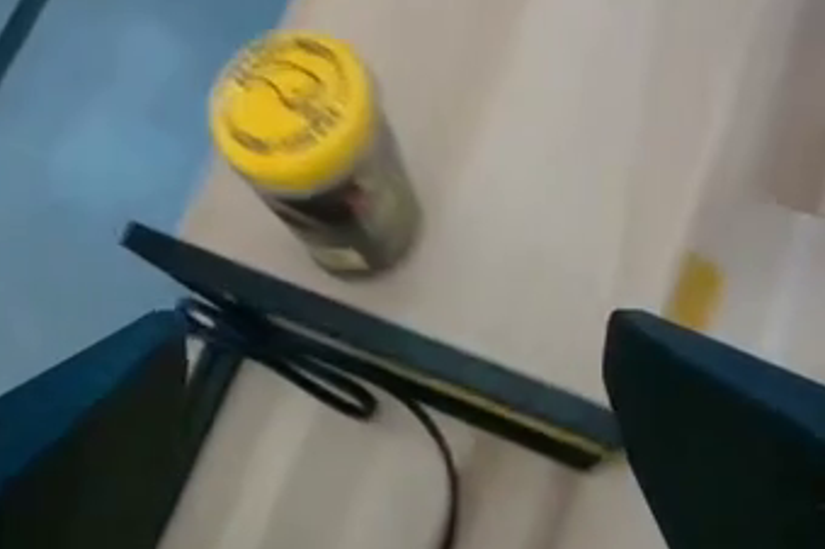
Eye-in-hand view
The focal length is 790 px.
Which way, and how far, should the hand shift sideways to be centered on the yellow lid in centimeters?
1.2 centimeters to the left
Estimate the distance between the camera and the yellow lid.
A. 10.6 centimeters
B. 15.3 centimeters
C. 21.9 centimeters
C. 21.9 centimeters
